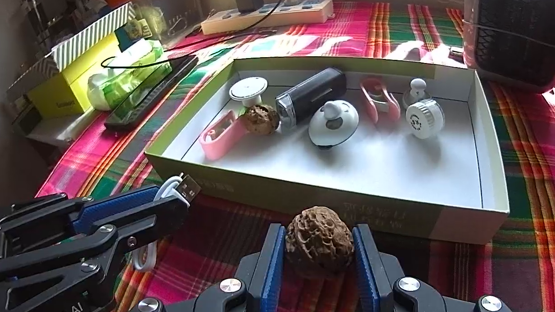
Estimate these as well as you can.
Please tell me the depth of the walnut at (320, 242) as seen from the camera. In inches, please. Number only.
4.0
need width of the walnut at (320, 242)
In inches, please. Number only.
1.1
